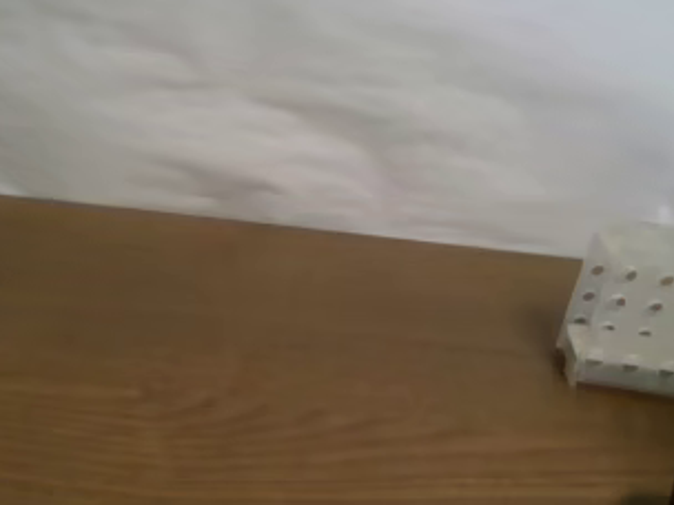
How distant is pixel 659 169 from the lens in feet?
2.056

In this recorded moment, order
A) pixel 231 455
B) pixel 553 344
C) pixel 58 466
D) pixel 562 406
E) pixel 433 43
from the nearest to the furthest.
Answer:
pixel 58 466
pixel 231 455
pixel 562 406
pixel 553 344
pixel 433 43

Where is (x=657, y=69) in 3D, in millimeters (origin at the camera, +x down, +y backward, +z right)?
(-138, -595, 242)

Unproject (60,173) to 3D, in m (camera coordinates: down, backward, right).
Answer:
(-0.071, -0.624, -0.247)

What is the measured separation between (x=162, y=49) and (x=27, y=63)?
116mm

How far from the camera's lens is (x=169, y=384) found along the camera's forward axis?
413 mm

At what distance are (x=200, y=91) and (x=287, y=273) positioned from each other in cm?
17.0

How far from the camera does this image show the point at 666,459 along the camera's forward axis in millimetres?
416

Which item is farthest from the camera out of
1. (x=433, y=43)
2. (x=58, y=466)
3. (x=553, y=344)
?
(x=433, y=43)

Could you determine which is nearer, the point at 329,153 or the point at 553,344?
the point at 553,344

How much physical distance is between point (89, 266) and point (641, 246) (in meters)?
0.378

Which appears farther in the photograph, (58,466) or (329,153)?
(329,153)

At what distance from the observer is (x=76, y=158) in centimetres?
61.8

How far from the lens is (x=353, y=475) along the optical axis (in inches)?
14.42

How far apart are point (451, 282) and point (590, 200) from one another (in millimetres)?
147

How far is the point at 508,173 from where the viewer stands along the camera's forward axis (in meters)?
0.627

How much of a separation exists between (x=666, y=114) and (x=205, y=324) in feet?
1.316

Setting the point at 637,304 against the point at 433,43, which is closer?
the point at 637,304

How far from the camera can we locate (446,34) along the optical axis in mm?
580

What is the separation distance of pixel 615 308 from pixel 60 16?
1.524 ft

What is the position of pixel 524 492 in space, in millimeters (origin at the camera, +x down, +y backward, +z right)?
(124, -374, 95)

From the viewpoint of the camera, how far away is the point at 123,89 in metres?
0.595

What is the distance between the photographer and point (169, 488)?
1.105ft
